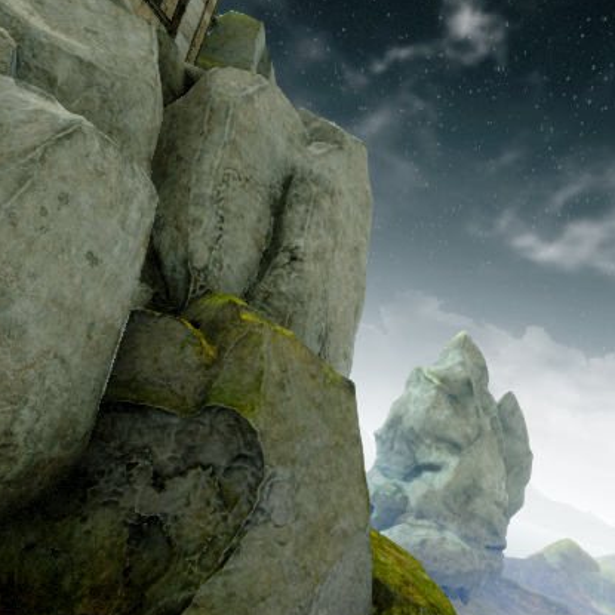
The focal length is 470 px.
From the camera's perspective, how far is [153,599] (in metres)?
6.12

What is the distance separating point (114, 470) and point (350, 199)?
11.9 m

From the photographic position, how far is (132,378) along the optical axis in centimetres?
782

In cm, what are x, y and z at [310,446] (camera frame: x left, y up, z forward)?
(-5, -253, 832)

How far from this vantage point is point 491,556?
46.7 m

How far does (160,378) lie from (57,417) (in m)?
1.88

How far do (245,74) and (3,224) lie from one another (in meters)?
9.17

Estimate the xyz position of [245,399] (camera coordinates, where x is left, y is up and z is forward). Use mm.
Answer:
(1038, -1555, 7752)

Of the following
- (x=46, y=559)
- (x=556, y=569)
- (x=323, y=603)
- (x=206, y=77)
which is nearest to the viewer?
(x=46, y=559)

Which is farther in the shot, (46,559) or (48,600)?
(46,559)

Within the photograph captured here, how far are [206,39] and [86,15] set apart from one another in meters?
12.3

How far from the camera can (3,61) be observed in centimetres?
732

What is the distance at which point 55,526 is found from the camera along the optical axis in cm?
665

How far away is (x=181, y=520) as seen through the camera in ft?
22.7

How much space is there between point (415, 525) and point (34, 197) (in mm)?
48608

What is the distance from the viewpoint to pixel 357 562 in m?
8.25

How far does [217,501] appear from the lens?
281 inches

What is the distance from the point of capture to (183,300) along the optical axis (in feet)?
35.6

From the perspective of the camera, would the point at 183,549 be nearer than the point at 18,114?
No

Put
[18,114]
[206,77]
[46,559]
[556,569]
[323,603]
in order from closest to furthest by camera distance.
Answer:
1. [18,114]
2. [46,559]
3. [323,603]
4. [206,77]
5. [556,569]

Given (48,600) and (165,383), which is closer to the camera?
(48,600)

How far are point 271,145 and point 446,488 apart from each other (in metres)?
46.0

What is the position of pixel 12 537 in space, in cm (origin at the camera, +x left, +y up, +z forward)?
(411, -322, 625)
